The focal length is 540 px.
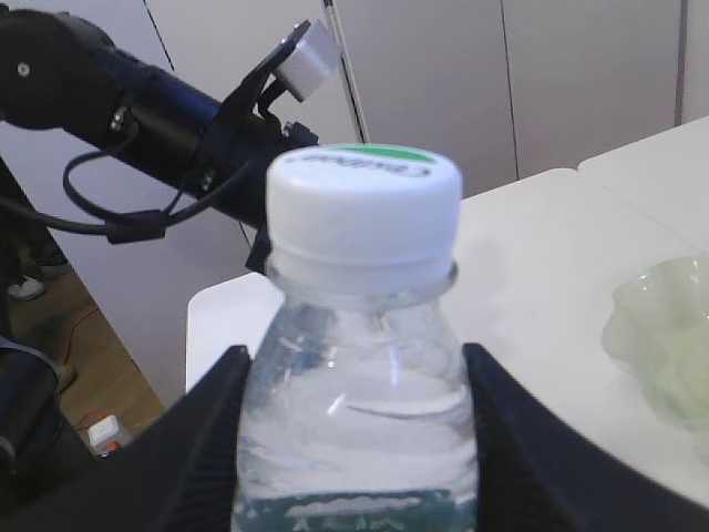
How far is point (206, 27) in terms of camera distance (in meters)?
1.15

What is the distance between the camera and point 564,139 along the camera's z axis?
57.94 inches

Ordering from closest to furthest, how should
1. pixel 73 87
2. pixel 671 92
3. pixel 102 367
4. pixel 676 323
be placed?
pixel 73 87, pixel 676 323, pixel 671 92, pixel 102 367

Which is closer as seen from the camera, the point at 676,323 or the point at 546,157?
the point at 676,323

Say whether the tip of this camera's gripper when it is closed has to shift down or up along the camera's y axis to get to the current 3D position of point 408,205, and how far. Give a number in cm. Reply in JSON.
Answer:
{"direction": "up", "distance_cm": 3.2}

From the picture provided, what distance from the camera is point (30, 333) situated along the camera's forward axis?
252.0 centimetres

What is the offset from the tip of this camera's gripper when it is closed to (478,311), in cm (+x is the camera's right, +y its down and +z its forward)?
(14.2, 5.2, 51.1)

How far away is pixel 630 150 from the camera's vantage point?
84.6cm

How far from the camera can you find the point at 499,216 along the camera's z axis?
781 mm

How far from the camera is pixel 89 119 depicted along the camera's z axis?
341 millimetres

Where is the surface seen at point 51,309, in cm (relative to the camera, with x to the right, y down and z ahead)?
(-147.7, 31.3, 265.4)

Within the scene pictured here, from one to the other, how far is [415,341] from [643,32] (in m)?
1.54

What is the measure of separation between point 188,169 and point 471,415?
0.983 feet

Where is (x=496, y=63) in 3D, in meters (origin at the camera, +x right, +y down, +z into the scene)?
(0.340, -0.440, 1.326)

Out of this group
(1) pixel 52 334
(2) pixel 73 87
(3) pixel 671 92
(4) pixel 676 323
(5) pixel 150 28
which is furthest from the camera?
(1) pixel 52 334

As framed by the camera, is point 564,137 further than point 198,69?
Yes

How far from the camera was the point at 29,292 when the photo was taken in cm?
282.9

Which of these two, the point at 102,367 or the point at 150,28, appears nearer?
the point at 150,28

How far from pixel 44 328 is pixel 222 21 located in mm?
1980

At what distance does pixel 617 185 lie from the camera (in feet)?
2.53

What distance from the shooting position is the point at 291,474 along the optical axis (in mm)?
95

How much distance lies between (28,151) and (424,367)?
1.32m

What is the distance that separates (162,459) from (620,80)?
1579mm

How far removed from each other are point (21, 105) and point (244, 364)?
1.004 ft

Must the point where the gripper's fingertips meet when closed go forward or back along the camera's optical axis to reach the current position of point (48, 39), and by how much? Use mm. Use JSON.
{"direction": "forward", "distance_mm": 200}

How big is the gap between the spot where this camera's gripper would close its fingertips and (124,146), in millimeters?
287

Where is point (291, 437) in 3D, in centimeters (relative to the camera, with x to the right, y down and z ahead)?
(-1.2, 3.4, 9.7)
